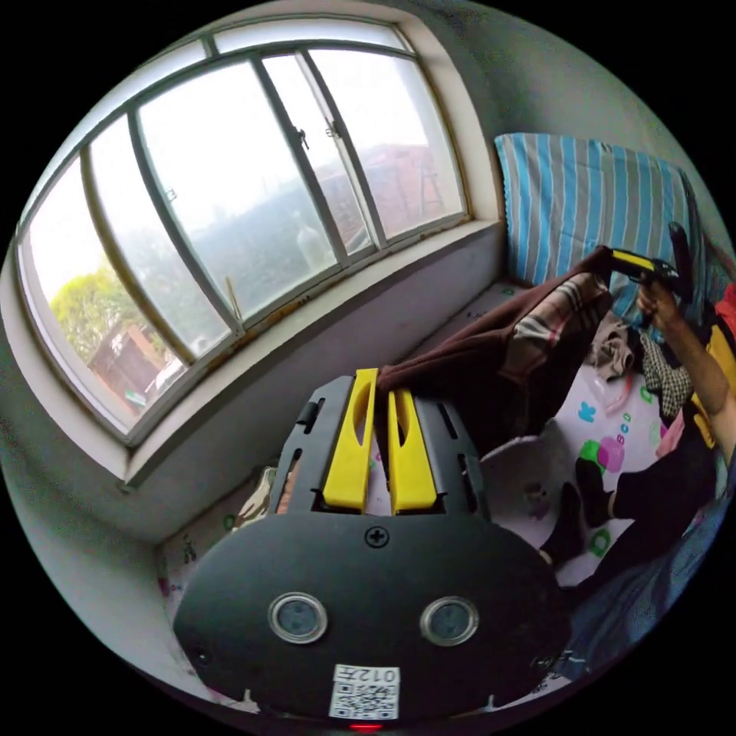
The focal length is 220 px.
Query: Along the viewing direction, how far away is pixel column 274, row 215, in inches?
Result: Roughly 26.9 inches
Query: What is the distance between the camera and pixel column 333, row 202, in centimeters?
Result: Roughly 80.8 centimeters
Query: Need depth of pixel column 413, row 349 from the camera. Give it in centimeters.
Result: Roughly 121.0 centimeters
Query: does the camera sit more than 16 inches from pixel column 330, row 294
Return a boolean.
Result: True
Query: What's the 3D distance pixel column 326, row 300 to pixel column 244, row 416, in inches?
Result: Roughly 23.1 inches
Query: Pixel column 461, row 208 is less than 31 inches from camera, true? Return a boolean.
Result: False
